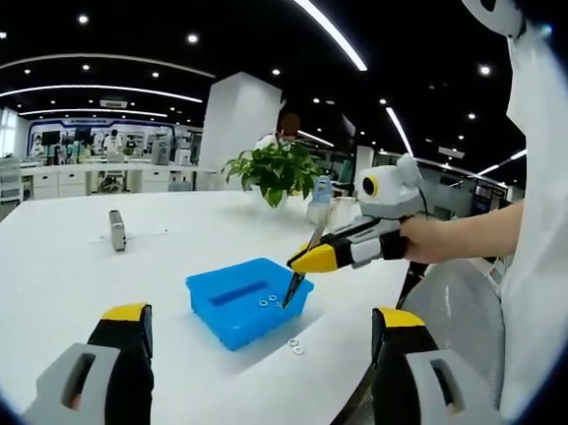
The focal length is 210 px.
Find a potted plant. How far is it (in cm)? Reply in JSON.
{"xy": [278, 172], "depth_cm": 73.8}
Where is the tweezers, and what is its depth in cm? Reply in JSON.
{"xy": [292, 288], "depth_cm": 22.1}
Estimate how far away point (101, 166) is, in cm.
207.2
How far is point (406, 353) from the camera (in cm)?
5.1
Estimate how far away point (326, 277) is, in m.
0.438
